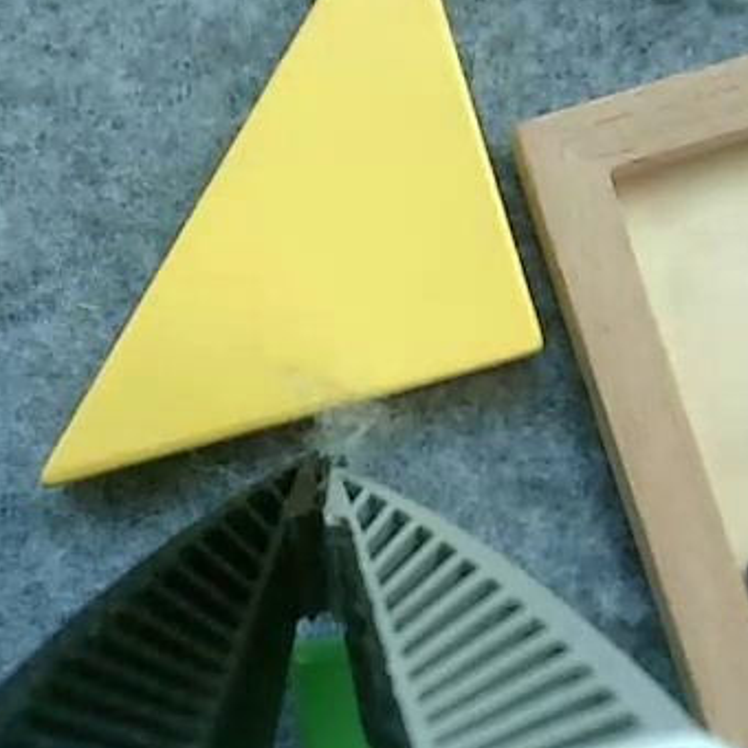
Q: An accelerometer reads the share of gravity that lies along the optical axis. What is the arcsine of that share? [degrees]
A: 86 deg
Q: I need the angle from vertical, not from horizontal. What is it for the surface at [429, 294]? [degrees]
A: 90 deg
